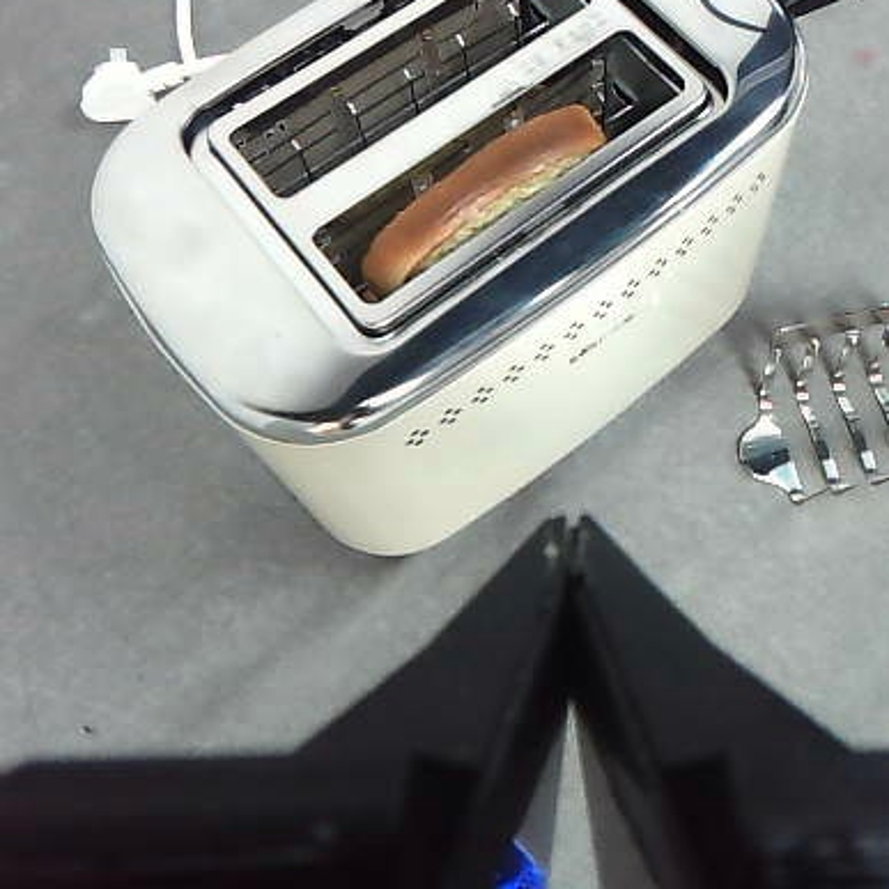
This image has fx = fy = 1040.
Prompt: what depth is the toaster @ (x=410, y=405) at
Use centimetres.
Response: about 33.0cm

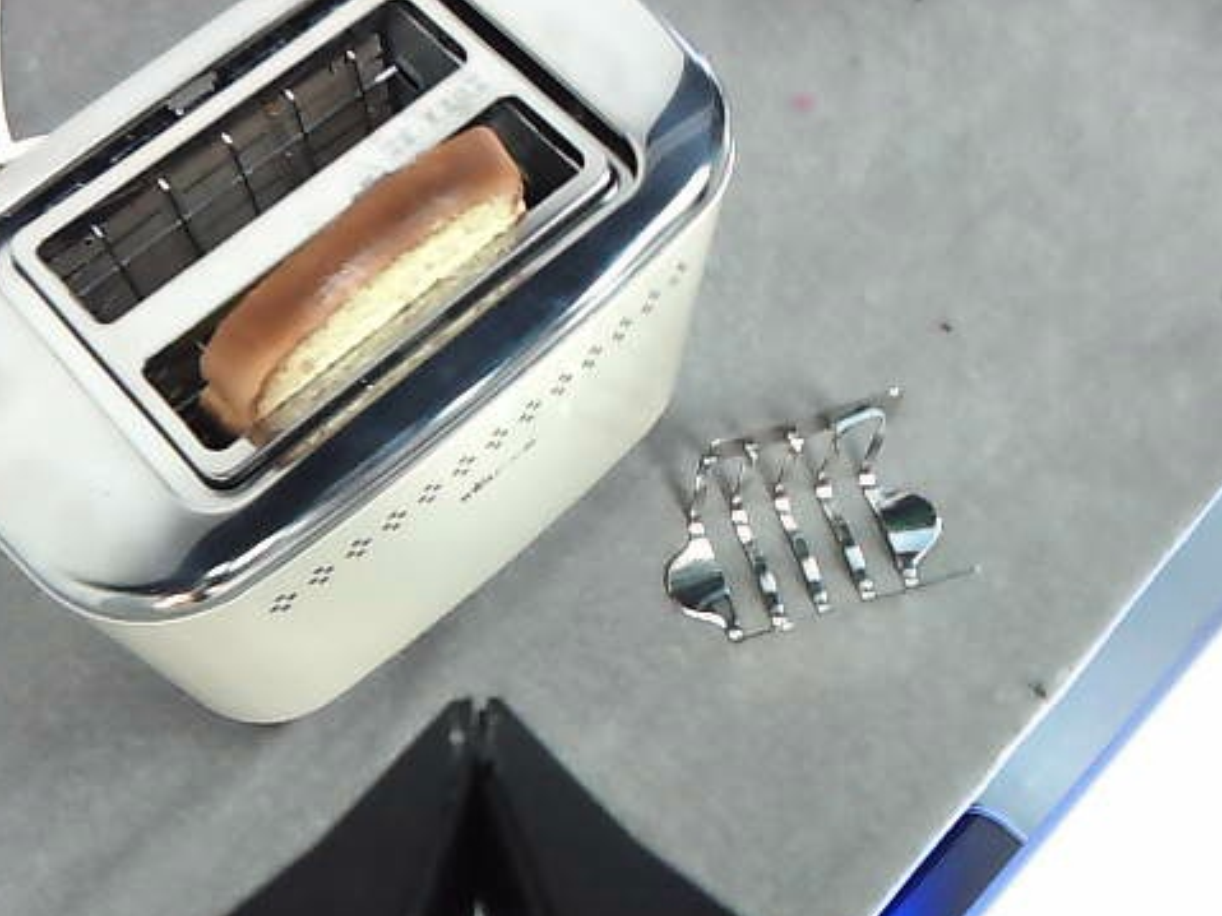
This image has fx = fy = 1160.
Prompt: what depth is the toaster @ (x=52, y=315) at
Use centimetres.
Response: about 32.8cm

